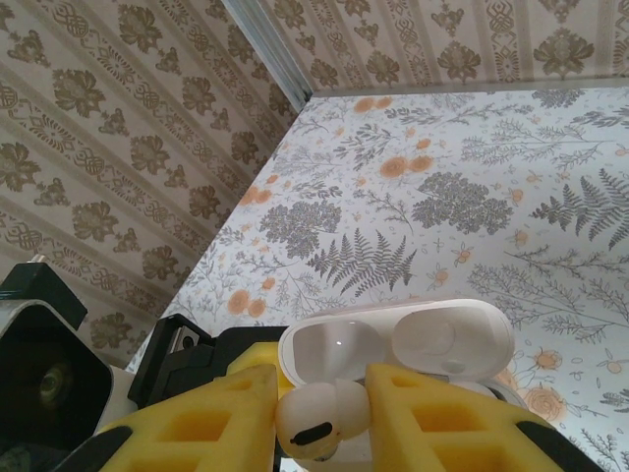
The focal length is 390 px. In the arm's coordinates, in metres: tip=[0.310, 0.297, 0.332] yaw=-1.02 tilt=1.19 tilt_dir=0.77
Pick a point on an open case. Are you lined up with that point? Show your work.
Open case: at (393, 344)
Where the gripper would land if lowered vertically: (322, 382)
Offset right in the image ≈ 0.017 m
Offset up in the image ≈ 0.008 m
Image right, in the arm's axes = (cos(yaw), sin(yaw)) = (cos(-1.02), sin(-1.02)) = (0.523, -0.852)
Image up, in the arm's axes = (-sin(yaw), cos(yaw)) = (0.852, 0.523)
Move = offset right × image right + offset up × image up = 0.017 × (0.523, -0.852) + 0.008 × (0.852, 0.523) = (0.016, -0.010) m
Goal = tip + move = (0.310, 0.297) + (0.016, -0.010) = (0.326, 0.287) m
Distance to move = √(0.016² + (-0.010)²) = 0.019 m
Lined up (within 0.02 m)? 0.019 < 0.02, so yes
